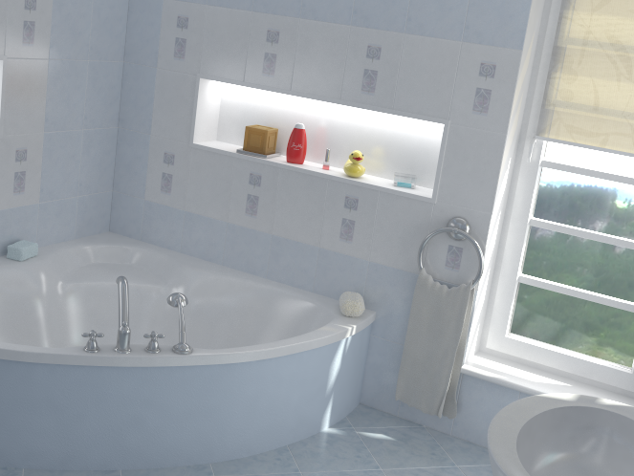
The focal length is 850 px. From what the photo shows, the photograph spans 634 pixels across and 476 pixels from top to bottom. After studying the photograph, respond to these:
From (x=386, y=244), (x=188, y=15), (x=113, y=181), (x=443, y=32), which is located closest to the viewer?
(x=443, y=32)

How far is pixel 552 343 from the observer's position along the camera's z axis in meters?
3.65

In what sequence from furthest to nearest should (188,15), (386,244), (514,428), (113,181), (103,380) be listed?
(113,181) > (188,15) > (386,244) > (103,380) > (514,428)

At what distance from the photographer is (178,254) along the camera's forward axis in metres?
4.22

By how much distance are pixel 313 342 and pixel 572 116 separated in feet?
4.56

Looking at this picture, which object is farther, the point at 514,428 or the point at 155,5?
the point at 155,5

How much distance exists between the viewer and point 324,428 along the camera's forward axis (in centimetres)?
361

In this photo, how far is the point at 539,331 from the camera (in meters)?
3.67

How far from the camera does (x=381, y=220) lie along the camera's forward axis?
3.71 metres

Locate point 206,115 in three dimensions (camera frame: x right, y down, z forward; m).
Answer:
(-0.54, -0.60, 4.14)

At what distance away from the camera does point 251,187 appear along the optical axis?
3.99 metres

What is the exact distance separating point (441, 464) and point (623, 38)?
6.04ft

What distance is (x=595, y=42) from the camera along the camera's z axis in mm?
3333

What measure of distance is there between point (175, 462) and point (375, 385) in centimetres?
106

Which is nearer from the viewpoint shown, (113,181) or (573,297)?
(573,297)

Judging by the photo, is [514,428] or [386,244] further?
[386,244]

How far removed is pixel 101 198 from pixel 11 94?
0.83 m

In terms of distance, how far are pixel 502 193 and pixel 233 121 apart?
1.42m

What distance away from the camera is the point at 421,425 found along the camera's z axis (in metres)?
3.77

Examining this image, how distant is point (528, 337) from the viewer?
3.70 meters

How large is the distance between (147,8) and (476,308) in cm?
213

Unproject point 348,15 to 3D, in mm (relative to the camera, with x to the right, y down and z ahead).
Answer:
(136, -958, 3621)

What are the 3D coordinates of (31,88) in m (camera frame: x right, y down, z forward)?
(-1.26, -0.66, 3.74)
